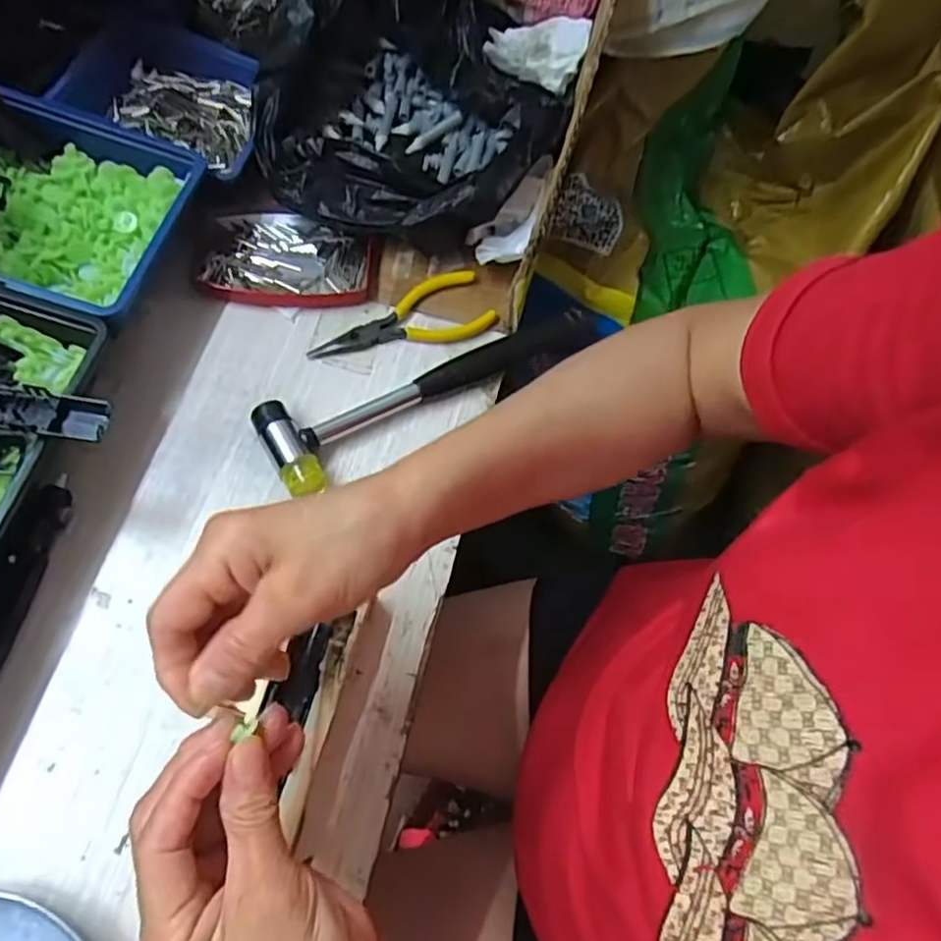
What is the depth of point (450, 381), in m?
0.42
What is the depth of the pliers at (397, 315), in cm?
46.5
